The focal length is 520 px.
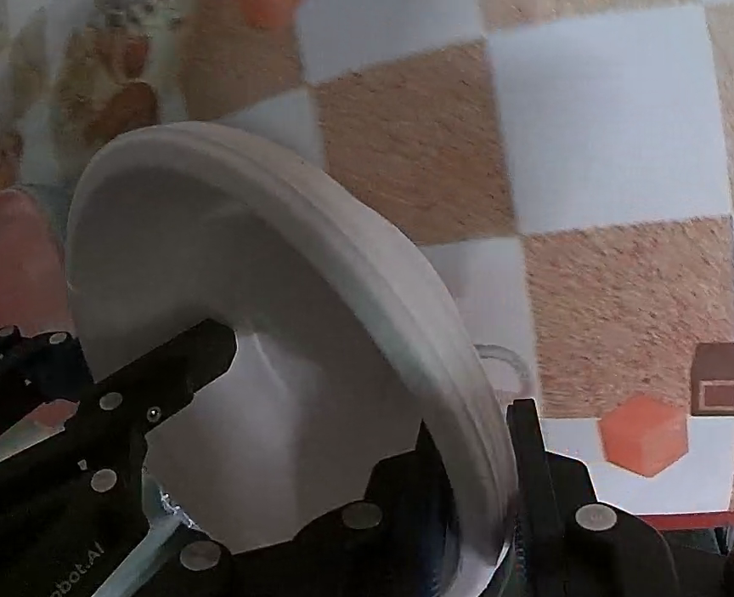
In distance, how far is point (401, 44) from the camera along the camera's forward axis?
0.434 ft

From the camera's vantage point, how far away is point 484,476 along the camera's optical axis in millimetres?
87

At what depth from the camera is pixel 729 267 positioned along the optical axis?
4.22 inches

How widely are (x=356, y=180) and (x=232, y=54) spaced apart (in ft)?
0.22

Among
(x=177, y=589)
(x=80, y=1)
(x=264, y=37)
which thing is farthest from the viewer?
(x=80, y=1)

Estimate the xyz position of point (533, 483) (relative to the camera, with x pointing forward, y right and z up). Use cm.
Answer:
(8.5, 2.8, -3.3)

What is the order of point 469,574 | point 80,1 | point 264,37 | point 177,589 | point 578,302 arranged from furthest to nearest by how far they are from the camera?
point 80,1, point 264,37, point 578,302, point 469,574, point 177,589

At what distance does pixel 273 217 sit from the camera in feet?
0.26

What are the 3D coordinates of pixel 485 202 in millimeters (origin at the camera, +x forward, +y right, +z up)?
(135, 31, 25)

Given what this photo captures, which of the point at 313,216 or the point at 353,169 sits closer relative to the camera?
the point at 313,216

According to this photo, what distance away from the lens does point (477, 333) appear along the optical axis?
0.15 meters

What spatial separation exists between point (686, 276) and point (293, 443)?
117 millimetres

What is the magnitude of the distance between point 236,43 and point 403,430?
0.13 m

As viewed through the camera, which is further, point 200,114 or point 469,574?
point 200,114

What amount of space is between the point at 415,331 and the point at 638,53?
88 mm

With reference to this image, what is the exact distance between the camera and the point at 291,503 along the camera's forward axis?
14.9 centimetres

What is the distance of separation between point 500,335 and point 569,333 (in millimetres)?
19

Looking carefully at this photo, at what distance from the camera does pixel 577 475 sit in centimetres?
8.5

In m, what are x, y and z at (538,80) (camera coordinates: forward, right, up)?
(0.118, 0.041, 0.055)

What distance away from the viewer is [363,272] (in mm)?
77

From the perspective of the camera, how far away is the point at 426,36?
5.04 inches

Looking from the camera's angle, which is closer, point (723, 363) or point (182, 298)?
point (723, 363)

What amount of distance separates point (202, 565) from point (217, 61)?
0.511ft
